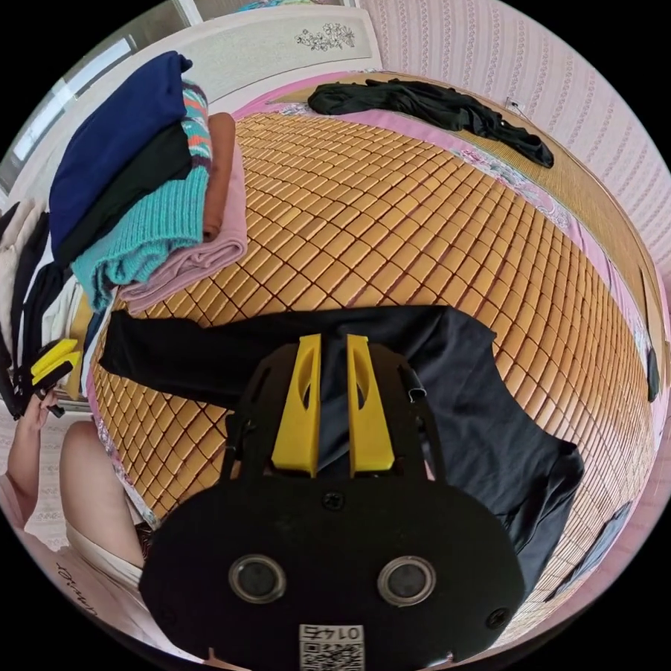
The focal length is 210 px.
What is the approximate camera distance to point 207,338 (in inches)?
7.64

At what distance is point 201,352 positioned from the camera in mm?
193

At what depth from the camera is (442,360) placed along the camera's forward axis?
16.4 cm

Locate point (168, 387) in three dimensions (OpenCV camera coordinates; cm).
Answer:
(-18.9, 5.8, 18.6)

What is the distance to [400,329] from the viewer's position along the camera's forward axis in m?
0.179

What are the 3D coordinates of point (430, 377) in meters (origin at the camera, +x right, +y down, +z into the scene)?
(0.081, 0.036, 0.164)

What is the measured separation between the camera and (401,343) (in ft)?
0.577

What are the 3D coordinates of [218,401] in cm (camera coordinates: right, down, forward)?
(-11.4, 6.4, 17.8)

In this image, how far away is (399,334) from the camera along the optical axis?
17.9 centimetres

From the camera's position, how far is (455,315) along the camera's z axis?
172 mm

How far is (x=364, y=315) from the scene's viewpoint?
0.185 m

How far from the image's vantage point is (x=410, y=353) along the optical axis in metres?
0.171
